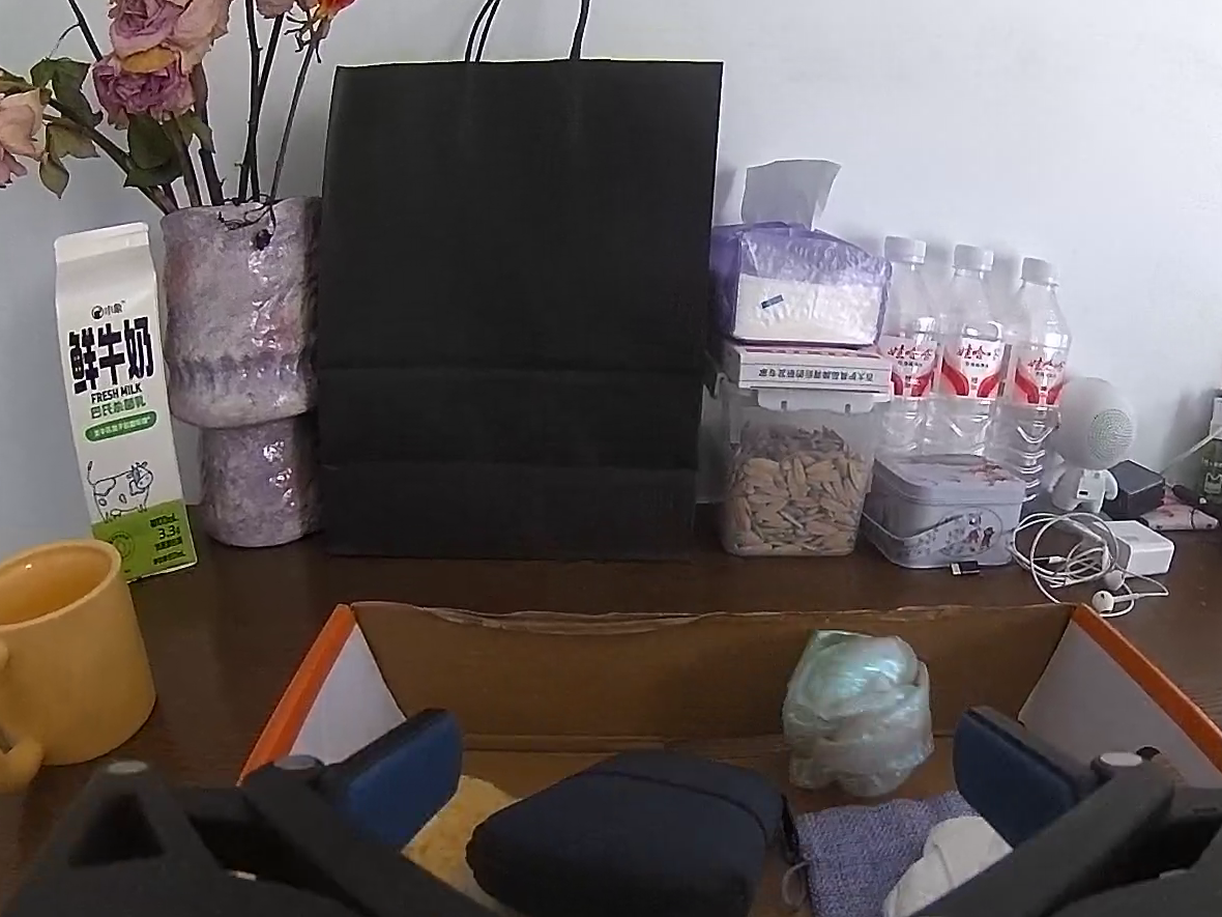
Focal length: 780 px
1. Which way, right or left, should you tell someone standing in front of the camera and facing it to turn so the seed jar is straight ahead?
left
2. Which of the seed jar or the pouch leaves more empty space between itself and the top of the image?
the pouch
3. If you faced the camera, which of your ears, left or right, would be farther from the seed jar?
right
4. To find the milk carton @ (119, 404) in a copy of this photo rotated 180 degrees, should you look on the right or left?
right
